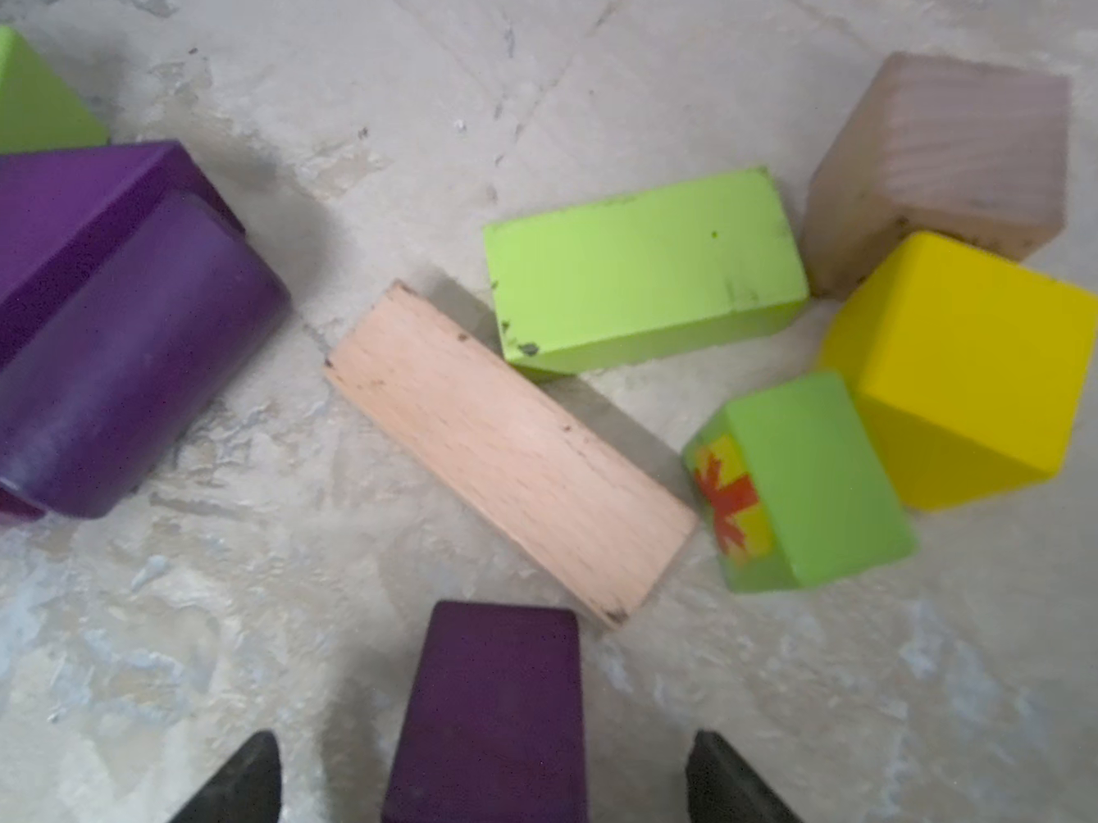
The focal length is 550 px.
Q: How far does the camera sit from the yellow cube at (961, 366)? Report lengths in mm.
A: 85 millimeters
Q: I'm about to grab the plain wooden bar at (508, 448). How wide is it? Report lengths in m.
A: 0.024 meters
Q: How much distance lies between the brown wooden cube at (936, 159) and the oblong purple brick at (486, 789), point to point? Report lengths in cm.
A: 12.1 centimeters
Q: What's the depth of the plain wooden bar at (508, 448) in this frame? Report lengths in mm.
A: 105 millimeters
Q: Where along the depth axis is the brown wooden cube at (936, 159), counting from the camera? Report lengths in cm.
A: 9.4 centimeters
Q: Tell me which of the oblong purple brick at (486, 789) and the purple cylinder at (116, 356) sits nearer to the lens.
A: the oblong purple brick
